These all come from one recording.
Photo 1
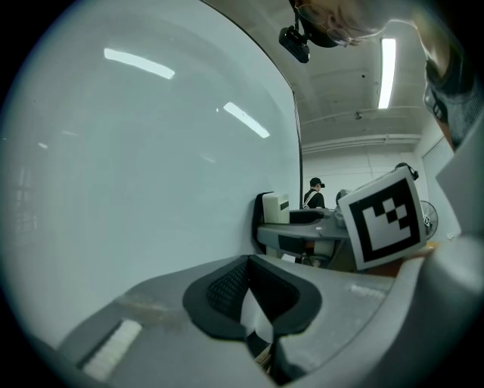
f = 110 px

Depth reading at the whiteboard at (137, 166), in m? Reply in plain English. The camera's distance to the whiteboard at (137, 166) comes out to 0.077 m.
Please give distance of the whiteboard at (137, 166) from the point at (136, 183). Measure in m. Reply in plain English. The 3D distance between the whiteboard at (137, 166) and the point at (136, 183) comes to 0.015 m.
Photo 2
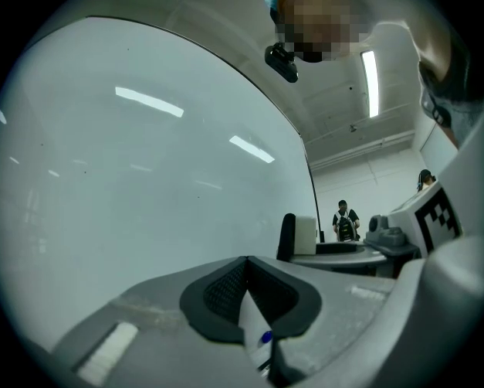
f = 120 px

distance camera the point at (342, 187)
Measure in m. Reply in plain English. The point at (342, 187) is at a depth of 2.471 m.
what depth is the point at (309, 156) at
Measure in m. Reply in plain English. The camera is separated from the point at (309, 156) by 2.952 m.
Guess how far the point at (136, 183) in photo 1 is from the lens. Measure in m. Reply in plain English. The range from the camera to the point at (136, 183) in photo 1 is 0.078 m.
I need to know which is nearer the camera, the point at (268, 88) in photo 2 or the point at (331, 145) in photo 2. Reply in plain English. Between the point at (268, 88) in photo 2 and the point at (331, 145) in photo 2, the one closer to the camera is the point at (268, 88) in photo 2.
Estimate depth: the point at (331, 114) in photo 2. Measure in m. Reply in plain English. The camera's distance to the point at (331, 114) in photo 2 comes out to 2.206 m.
